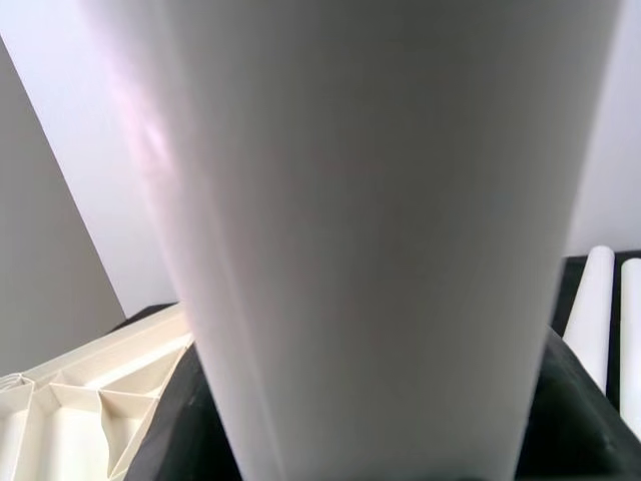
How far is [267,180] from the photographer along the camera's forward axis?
43 mm

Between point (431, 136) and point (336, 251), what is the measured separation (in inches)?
0.63

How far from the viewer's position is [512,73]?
0.041 metres

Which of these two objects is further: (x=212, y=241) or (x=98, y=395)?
(x=98, y=395)

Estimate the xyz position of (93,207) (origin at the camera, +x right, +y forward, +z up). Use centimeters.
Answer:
(-44.2, 77.7, 5.2)

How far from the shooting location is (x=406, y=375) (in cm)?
5.4

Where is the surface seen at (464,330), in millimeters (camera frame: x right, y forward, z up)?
(19, 52, -12)

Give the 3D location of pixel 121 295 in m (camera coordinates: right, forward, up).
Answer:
(-0.402, 0.808, -0.122)

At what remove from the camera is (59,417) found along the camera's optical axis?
42.0 cm

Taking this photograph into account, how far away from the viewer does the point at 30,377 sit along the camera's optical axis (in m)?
0.489

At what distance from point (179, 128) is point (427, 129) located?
0.087 ft

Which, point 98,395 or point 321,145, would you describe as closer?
point 321,145

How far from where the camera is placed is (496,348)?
55mm

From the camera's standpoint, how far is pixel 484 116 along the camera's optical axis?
0.042m

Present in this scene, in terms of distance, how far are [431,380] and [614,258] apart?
1.684 feet

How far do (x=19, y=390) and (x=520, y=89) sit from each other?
596 mm

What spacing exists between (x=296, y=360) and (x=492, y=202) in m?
0.031

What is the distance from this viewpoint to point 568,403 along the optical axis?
2.46 inches

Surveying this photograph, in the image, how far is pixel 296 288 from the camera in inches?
1.89

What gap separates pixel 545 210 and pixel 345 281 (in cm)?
2.5
